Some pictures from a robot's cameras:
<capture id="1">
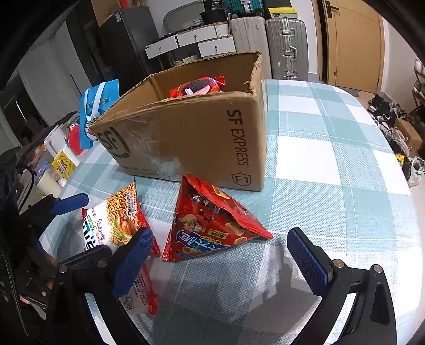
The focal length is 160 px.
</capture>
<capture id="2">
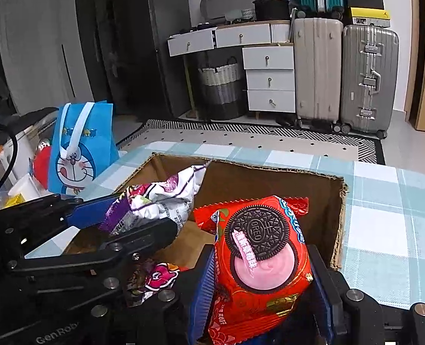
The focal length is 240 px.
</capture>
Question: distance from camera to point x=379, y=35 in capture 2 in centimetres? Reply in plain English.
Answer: Roughly 101.3 centimeters.

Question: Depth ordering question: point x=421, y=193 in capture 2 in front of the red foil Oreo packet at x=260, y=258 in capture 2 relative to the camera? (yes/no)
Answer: No.

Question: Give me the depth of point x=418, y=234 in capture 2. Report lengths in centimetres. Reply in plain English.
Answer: About 21.7 centimeters.

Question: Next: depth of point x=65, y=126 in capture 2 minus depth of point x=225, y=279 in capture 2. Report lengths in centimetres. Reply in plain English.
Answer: Roughly 48.9 centimeters.

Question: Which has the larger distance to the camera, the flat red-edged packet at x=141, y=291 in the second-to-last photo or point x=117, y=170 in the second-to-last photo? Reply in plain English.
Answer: I think point x=117, y=170 in the second-to-last photo.

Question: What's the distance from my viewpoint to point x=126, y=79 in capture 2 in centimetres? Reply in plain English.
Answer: Somewhere near 248.0 centimeters.

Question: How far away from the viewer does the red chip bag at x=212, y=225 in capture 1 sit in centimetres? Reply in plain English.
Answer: Estimated at 11.3 centimeters.

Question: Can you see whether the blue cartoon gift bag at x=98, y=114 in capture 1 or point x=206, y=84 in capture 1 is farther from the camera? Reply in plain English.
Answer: the blue cartoon gift bag at x=98, y=114 in capture 1

